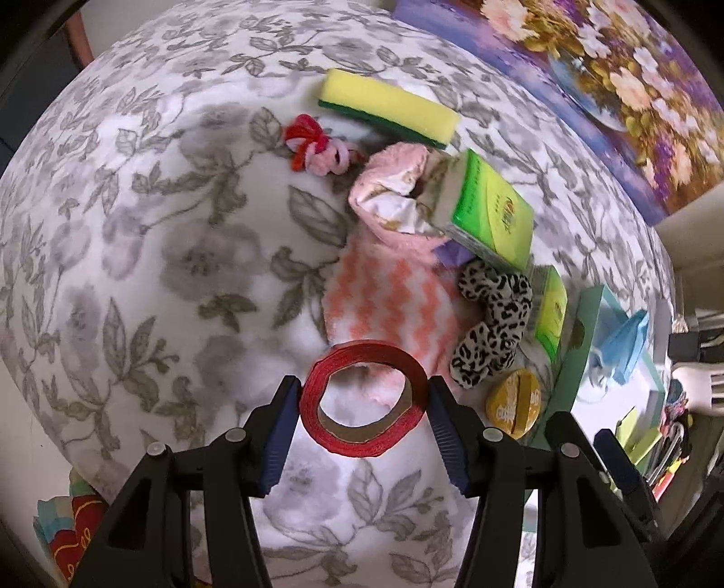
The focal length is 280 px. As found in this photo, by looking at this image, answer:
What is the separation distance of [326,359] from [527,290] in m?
0.122

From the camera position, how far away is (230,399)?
0.147 m

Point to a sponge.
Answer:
(389, 109)

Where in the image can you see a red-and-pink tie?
(317, 149)

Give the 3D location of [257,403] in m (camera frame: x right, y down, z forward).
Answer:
(-0.061, 0.055, 0.150)

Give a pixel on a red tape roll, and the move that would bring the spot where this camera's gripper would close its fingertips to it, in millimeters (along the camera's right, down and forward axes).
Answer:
[362, 398], offset (1, 18, 31)

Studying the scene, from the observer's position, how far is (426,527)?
156 millimetres

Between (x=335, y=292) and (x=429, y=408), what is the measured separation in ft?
0.270

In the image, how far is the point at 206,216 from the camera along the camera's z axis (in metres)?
0.158

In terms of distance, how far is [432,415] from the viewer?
0.108 meters

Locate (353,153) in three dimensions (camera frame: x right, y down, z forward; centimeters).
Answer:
(-0.5, -10.5, 16.5)

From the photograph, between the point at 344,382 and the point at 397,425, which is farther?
the point at 344,382

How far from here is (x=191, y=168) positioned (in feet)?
0.521

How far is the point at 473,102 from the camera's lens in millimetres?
203

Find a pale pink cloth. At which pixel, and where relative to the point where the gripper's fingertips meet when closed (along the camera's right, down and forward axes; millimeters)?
[394,195], offset (18, -95, 5)

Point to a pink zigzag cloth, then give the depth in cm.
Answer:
(389, 299), 14.6 cm

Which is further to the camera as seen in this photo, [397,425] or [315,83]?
[315,83]

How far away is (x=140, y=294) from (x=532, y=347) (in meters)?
0.291

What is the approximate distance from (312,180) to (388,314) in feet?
0.350

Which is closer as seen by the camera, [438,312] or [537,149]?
[438,312]

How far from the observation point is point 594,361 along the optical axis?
0.663 feet

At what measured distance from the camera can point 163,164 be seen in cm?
15.4
